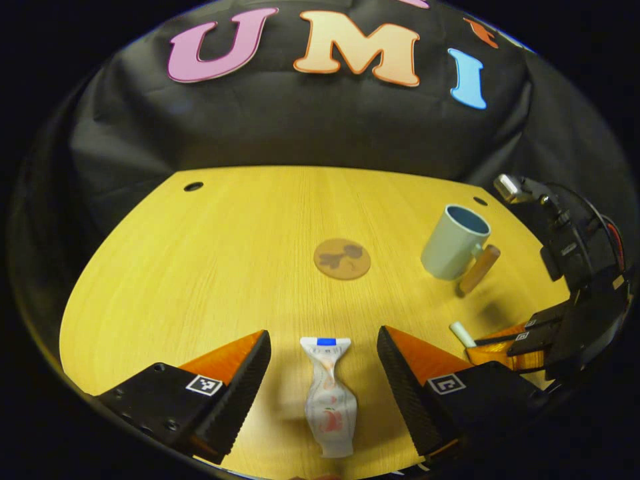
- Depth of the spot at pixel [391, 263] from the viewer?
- Looks like 29.2 centimeters.
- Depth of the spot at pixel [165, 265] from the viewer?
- Looks like 26.6 centimeters.
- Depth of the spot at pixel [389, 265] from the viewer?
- Looks like 29.1 centimeters.
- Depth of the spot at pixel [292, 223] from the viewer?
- Looks like 35.5 centimeters.
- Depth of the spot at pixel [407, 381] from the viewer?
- Looks like 7.3 centimeters.
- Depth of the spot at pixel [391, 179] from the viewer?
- Looks like 54.2 centimeters.
